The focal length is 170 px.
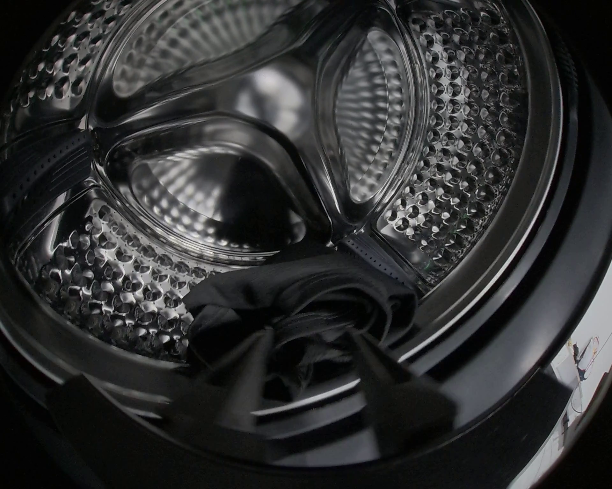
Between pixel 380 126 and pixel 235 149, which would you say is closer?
pixel 235 149

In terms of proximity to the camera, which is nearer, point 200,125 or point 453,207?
point 200,125

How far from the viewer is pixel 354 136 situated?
216mm

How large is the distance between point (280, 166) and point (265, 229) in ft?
0.345

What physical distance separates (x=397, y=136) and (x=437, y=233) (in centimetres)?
18.8

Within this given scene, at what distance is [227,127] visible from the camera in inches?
6.06

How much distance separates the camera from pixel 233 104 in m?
0.138

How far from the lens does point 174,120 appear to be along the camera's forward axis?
128 mm

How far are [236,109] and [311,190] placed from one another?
0.475ft

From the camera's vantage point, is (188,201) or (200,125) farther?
(188,201)

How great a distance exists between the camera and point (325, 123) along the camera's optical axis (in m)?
0.179

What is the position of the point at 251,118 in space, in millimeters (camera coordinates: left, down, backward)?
(62, -142, -154)

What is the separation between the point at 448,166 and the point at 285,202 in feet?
0.947

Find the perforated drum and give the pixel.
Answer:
(447,127)

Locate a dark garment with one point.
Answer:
(300,299)

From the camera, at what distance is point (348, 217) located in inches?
11.51

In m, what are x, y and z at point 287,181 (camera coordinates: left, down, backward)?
(0.024, -0.086, -0.218)

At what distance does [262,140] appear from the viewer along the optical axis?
6.92 inches

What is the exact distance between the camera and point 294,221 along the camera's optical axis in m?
0.268
